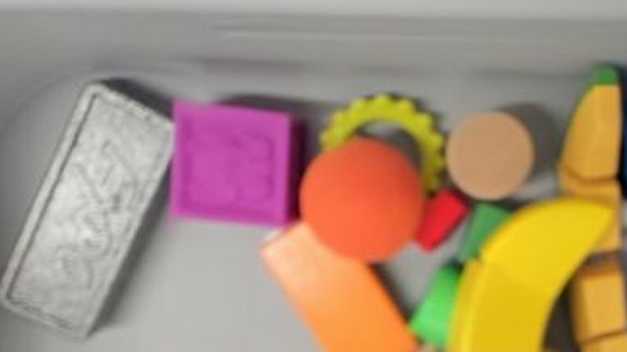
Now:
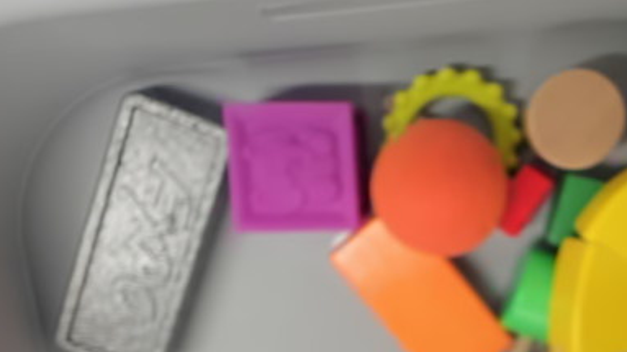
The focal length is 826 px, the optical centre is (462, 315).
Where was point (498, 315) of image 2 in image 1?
[407, 321]
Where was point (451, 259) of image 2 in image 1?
[369, 265]
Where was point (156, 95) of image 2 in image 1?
[116, 86]
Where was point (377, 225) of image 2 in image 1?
[304, 226]
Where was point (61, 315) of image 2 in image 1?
[4, 274]
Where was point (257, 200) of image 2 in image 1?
[195, 191]
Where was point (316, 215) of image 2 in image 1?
[248, 211]
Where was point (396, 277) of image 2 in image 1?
[318, 276]
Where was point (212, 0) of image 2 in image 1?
[169, 12]
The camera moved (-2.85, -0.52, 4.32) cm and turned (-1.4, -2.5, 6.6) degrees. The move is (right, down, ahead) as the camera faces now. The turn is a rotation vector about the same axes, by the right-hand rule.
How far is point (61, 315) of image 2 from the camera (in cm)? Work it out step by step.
Same point in image 1: (4, 274)
Lens distortion: small
With the camera's turn undone = (4, 274) rotated by (1.4, 2.5, -6.6) degrees = (47, 305)
Disparity in x = 47 − 61 = -14 px
Pixels from centre = 47 − 462 = -415 px
Depth = (focal length × move right − pixels from centre × move ahead) ÷ disparity = (826 × (-2.85) − (-415) × 4.32) ÷ (-14) = (-2354.1 − (-1792.8)) ÷ (-14) = -561.3 ÷ (-14) = 40.1 cm
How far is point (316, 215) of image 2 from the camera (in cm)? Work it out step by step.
Same point in image 1: (248, 211)
Lens distortion: small
With the camera's turn undone = (248, 211) rotated by (1.4, 2.5, -6.6) degrees = (274, 215)
Disparity in x = 274 − 316 = -42 px
Pixels from centre = 274 − 462 = -188 px
Depth = (focal length × move right − pixels from centre × move ahead) ÷ disparity = (826 × (-2.85) − (-188) × 4.32) ÷ (-42) = (-2354.1 − (-812.16)) ÷ (-42) = -1541.94 ÷ (-42) = 36.7 cm
